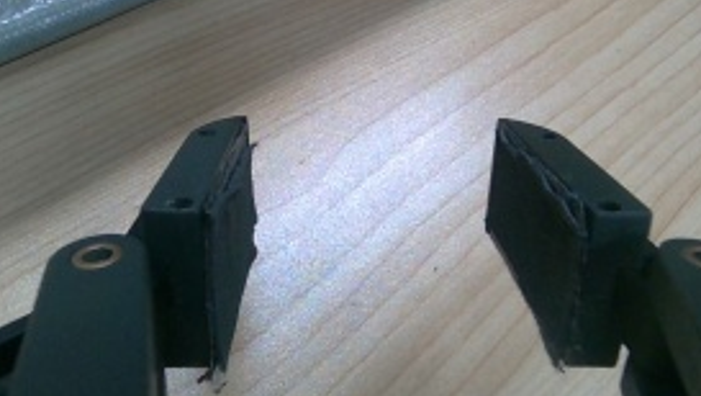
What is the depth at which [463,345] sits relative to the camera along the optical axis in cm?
13.6

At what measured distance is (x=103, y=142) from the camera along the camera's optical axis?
140 millimetres

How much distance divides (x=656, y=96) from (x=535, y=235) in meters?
0.122

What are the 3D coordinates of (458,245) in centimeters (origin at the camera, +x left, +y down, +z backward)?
(-2.8, 1.2, -14.7)

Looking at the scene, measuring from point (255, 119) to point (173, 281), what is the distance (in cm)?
8.1

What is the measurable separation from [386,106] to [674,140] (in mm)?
94

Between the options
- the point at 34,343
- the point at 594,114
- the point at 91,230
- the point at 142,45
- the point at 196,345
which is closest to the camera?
the point at 34,343

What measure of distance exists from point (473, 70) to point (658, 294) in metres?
0.115

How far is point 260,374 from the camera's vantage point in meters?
0.124

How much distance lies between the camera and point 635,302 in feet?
0.258

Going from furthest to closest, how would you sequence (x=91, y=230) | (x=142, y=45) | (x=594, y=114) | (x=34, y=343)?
(x=594, y=114) → (x=142, y=45) → (x=91, y=230) → (x=34, y=343)

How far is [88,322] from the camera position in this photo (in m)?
0.061

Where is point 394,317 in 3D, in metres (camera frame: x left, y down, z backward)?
(-0.010, 0.028, -0.135)

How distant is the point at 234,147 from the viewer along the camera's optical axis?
0.313 ft

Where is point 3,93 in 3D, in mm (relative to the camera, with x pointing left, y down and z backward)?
(90, -27, -140)

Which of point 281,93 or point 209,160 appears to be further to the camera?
point 281,93

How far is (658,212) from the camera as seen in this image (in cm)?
16.4

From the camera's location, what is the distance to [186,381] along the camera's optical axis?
12.0 cm

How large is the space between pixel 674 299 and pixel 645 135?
126mm

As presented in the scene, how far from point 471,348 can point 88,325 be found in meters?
0.097

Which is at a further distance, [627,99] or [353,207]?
[627,99]

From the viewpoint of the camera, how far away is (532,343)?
139 millimetres
